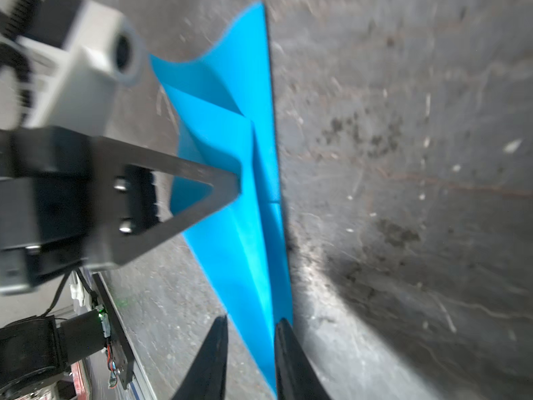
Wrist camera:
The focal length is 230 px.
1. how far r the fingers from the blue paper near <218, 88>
Approximately 12.7 centimetres
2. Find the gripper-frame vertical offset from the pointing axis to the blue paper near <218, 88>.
Up: 8.1 centimetres
